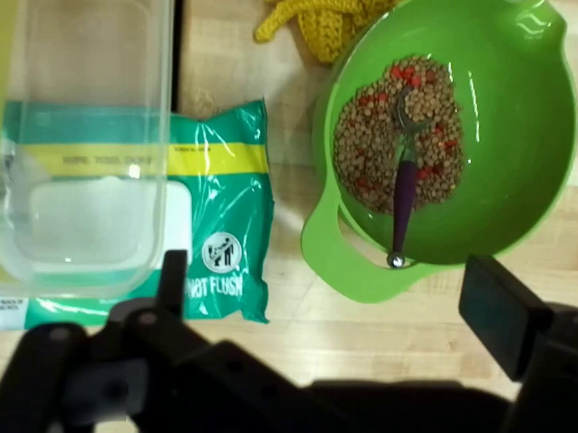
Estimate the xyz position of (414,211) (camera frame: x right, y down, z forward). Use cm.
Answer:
(10.4, -0.4, 43.1)

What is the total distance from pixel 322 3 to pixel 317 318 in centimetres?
25.5

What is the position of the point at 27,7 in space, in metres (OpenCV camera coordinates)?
(-0.186, -0.150, 0.339)

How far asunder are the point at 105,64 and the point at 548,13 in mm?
314

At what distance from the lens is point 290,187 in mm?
414

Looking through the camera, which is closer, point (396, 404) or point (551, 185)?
point (396, 404)

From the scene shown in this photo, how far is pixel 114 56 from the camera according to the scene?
361 mm

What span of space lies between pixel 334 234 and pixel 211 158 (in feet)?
0.336

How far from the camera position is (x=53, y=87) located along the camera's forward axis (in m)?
0.351

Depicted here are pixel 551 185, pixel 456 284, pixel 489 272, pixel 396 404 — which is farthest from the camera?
pixel 456 284

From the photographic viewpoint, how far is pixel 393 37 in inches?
15.39

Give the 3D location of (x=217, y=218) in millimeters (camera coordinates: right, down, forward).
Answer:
(-52, 2, 359)

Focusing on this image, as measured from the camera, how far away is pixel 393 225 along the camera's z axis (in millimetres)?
400

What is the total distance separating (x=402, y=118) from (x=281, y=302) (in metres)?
0.183

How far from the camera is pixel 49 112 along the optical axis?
1.122 feet

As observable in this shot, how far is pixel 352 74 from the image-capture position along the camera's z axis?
39.5 centimetres

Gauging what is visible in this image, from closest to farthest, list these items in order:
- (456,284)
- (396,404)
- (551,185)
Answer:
(396,404), (551,185), (456,284)

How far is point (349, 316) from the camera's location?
442 mm

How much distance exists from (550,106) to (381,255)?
16.6cm

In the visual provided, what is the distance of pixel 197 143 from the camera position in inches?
13.79

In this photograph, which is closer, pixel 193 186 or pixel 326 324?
pixel 193 186

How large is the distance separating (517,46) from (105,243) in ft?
1.091

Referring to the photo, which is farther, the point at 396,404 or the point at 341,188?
the point at 341,188
